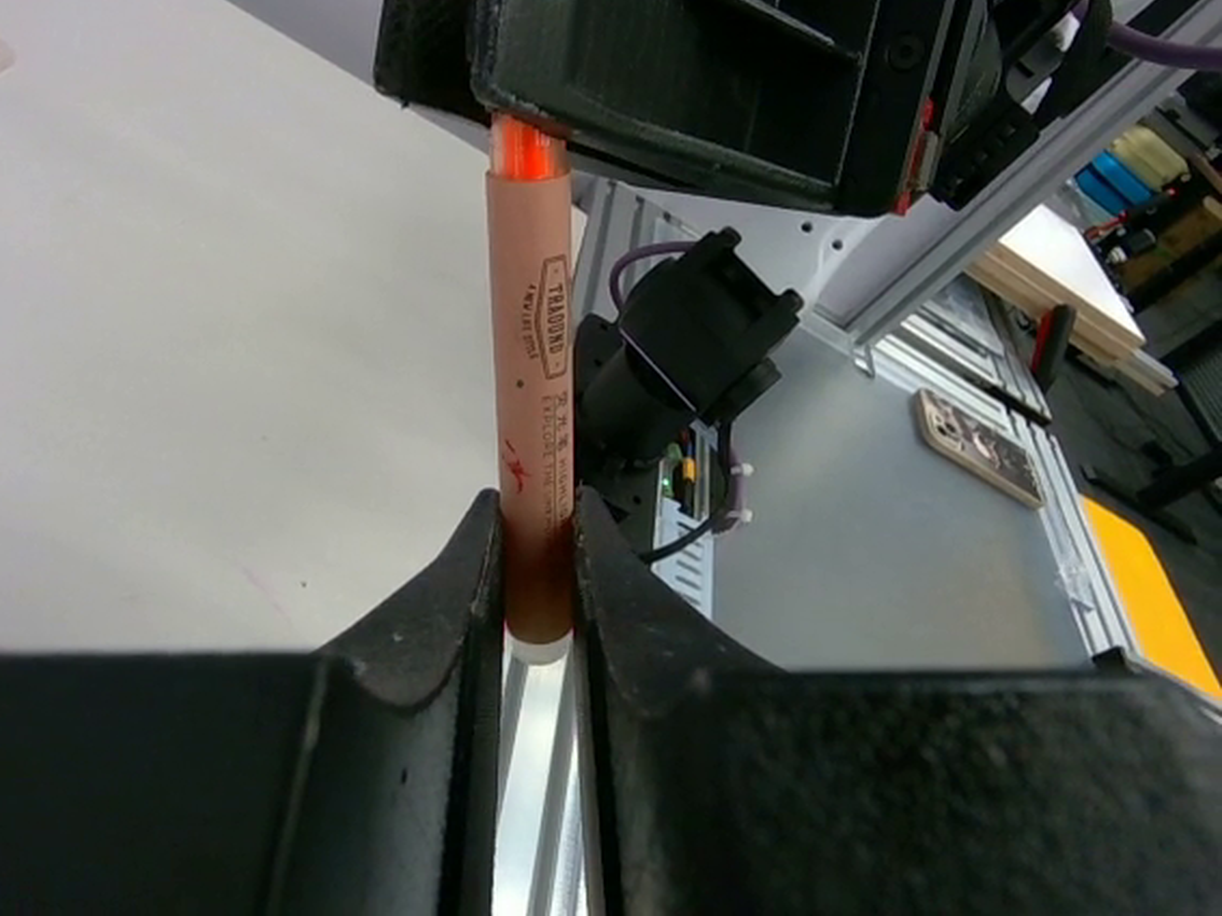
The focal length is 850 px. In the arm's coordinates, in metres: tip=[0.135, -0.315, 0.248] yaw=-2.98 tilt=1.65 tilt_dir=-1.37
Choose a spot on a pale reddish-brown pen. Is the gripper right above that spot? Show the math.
Pale reddish-brown pen: pixel (533, 367)
Spot straight below the gripper: (236, 868)
Offset right in the picture ≈ -0.020 m (as if seen from straight overhead; perspective puts the point's pixel right of the landing spot)
Offset up in the picture ≈ -0.008 m (as if seen from straight overhead; perspective puts the point's pixel above the landing spot)
Picture right, in the arm's axes = (cos(yaw), sin(yaw)) = (cos(-2.98), sin(-2.98)) = (-0.987, -0.161)
Picture up, in the arm's axes = (-sin(yaw), cos(yaw)) = (0.161, -0.987)
Move = offset right · picture right + offset up · picture up = -0.020 · (-0.987, -0.161) + (-0.008) · (0.161, -0.987) = (0.018, 0.011) m
Goal = tip + move = (0.135, -0.315) + (0.018, 0.011) = (0.153, -0.304) m
Length of the move = √(0.018² + 0.011²) = 0.021 m
Lined up (within 0.02 m)? 0.021 ≥ 0.02, so no
